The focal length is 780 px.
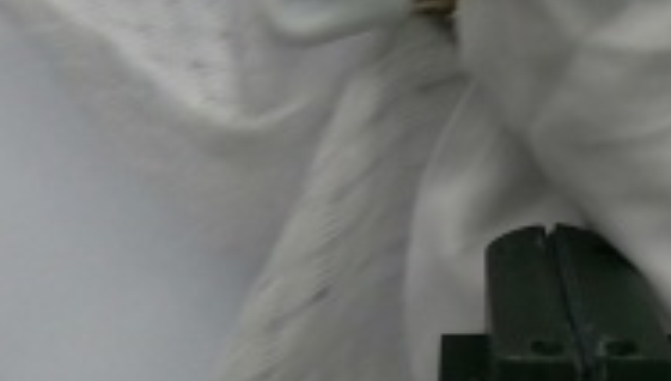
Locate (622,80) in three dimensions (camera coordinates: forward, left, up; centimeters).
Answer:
(8.4, -3.2, 1.2)

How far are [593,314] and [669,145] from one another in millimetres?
22

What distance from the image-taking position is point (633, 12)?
8.2cm

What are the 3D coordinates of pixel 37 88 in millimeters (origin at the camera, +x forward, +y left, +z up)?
(209, 71, 25)

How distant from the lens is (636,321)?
79mm

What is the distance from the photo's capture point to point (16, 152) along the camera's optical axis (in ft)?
0.641

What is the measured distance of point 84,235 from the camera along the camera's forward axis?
0.579ft

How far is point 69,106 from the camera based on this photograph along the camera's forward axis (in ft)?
0.666

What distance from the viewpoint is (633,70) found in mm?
83

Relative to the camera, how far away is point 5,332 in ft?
0.539

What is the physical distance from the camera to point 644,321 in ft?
0.258

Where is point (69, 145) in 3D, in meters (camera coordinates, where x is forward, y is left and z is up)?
(0.194, 0.060, 0.010)

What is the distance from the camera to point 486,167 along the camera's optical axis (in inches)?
4.14
